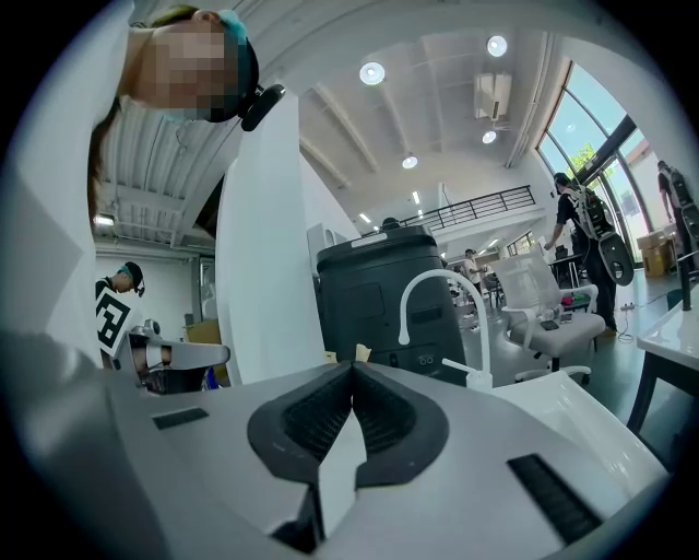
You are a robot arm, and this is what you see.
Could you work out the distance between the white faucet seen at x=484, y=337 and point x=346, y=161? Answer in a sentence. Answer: A straight line from the white faucet seen at x=484, y=337 to point x=346, y=161 would be 5.92 m long.
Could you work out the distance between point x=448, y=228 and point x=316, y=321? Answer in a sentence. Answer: A straight line from point x=448, y=228 to point x=316, y=321 would be 5.59 m long.
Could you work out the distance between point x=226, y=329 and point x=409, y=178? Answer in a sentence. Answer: A straight line from point x=226, y=329 to point x=409, y=178 would be 6.34 m long.
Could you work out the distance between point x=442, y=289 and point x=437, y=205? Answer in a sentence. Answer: A straight line from point x=442, y=289 to point x=437, y=205 would be 6.14 m long.
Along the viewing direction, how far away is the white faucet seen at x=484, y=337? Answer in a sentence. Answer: The scene depth at the white faucet seen at x=484, y=337 is 0.26 m.
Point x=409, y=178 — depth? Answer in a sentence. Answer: The scene depth at point x=409, y=178 is 5.05 m.
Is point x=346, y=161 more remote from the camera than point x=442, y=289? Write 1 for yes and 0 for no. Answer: 1
